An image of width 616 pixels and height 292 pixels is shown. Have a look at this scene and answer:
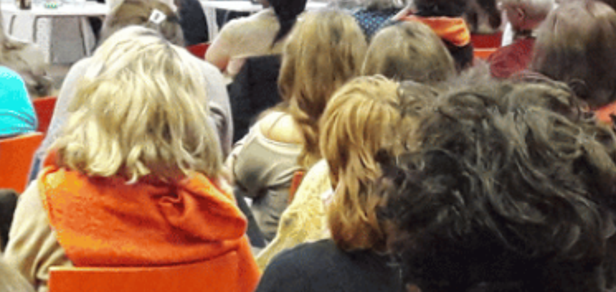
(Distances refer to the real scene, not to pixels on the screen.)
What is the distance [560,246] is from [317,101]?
238cm

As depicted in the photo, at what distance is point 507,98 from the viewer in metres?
1.41

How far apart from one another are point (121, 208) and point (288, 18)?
106 inches

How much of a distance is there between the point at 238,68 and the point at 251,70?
0.30 meters

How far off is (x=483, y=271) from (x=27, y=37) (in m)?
9.83

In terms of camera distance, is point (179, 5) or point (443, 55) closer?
point (443, 55)

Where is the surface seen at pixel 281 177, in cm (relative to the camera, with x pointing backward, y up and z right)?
(-368, -9, -7)

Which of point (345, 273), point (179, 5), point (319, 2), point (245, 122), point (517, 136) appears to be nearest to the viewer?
point (517, 136)

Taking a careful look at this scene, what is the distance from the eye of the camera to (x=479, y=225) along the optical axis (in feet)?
4.28

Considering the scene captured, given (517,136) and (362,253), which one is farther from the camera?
(362,253)

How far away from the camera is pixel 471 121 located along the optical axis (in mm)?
1376

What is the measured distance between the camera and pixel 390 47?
11.2 ft

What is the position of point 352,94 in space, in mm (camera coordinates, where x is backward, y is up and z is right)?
(-2487, 98, 86)

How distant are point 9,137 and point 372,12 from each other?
1795mm

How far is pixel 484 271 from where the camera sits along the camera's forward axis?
1309 millimetres

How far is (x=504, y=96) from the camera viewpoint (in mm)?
1411

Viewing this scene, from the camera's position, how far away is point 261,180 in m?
3.70

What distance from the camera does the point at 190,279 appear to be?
271 centimetres

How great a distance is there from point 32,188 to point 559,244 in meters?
1.84

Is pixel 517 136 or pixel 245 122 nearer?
pixel 517 136

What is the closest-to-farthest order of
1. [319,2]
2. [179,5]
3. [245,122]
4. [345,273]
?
[345,273] < [245,122] < [179,5] < [319,2]

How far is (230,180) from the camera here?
370cm

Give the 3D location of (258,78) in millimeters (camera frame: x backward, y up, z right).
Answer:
(-4898, 256, -186)
